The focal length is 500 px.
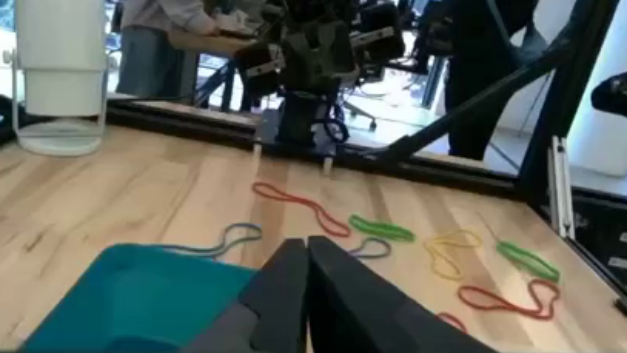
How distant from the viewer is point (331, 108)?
2.552 feet

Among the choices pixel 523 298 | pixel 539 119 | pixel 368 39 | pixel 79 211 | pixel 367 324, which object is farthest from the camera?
pixel 539 119

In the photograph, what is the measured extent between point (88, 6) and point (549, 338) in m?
0.586

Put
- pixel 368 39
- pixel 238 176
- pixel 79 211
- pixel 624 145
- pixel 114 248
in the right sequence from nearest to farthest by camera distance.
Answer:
pixel 114 248, pixel 79 211, pixel 368 39, pixel 238 176, pixel 624 145

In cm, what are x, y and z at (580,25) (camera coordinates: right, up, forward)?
(35.8, 20.4, 70.6)

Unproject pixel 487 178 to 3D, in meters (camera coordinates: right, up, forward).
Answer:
(0.279, -0.002, 0.838)

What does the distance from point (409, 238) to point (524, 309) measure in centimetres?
14.1

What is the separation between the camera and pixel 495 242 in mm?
630

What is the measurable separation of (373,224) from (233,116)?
37.7 centimetres

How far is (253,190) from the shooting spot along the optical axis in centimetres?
62.2

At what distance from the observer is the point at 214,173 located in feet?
2.118

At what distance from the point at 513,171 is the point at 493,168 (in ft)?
0.110

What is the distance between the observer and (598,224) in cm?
81.0

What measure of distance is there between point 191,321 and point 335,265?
0.899 feet

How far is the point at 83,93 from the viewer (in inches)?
23.23

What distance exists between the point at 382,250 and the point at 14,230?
1.184 feet

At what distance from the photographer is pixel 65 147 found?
595 millimetres

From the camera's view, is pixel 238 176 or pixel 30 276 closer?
pixel 30 276

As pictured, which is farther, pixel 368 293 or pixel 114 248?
pixel 114 248

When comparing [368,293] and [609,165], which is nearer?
[368,293]

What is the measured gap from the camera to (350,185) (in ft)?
2.342

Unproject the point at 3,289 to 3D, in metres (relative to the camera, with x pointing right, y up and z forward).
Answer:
(-0.230, -0.084, 0.349)

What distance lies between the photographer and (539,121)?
76.7cm
